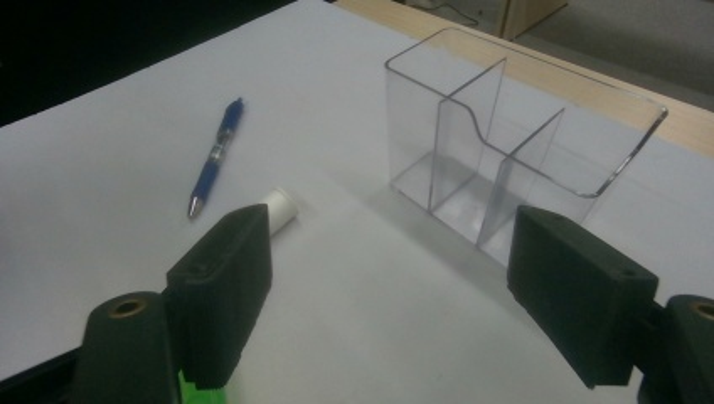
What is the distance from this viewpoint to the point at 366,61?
405 mm

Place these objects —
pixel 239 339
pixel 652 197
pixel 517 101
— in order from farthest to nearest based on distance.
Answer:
pixel 652 197
pixel 517 101
pixel 239 339

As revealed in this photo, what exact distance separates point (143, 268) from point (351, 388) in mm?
165

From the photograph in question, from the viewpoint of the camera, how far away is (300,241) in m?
0.258

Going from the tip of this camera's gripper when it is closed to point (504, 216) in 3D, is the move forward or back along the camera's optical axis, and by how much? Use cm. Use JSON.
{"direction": "forward", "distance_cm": 8.9}

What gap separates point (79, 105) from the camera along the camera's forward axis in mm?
390

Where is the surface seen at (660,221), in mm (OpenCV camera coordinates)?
(205, 13, 245)

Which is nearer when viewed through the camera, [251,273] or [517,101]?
[251,273]

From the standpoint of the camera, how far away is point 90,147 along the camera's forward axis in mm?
343

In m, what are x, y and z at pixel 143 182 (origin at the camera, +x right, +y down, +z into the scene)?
(-0.180, -0.016, 0.308)

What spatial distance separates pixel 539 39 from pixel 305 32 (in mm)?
1626

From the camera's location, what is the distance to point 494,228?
215 mm

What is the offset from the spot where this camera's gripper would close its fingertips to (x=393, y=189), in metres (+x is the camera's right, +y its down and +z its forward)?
(0.019, -0.016, 0.170)

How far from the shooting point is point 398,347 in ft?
0.679

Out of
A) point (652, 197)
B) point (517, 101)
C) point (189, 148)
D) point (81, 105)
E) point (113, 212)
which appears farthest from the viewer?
point (81, 105)

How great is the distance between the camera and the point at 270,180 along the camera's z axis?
0.979ft

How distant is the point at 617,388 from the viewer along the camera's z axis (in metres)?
0.185

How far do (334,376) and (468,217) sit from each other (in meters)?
0.122

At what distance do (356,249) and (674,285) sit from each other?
193 mm

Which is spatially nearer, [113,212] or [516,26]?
[113,212]

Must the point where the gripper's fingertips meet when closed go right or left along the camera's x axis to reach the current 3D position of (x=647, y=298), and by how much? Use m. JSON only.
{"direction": "right", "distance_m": 0.042}

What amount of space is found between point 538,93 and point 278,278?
194 mm

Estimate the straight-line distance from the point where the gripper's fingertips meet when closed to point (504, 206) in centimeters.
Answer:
11.0

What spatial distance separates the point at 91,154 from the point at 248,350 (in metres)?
0.256

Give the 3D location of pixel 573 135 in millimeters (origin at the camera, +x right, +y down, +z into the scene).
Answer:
(122, -38, 205)

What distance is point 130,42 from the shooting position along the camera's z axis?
62.6cm
